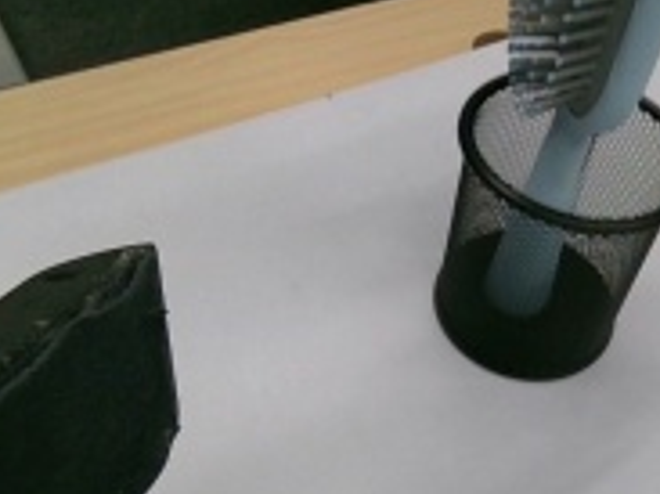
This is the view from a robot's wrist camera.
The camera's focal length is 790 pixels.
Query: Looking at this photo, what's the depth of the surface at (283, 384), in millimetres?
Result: Somewhere near 323 millimetres.
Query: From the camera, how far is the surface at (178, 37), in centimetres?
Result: Close to 157.2 centimetres.
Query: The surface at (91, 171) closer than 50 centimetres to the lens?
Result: Yes
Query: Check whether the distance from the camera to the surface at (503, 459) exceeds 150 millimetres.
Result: Yes
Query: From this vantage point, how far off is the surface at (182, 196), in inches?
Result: 15.4 inches or so.
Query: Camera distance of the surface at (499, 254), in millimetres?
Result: Depth: 283 millimetres.
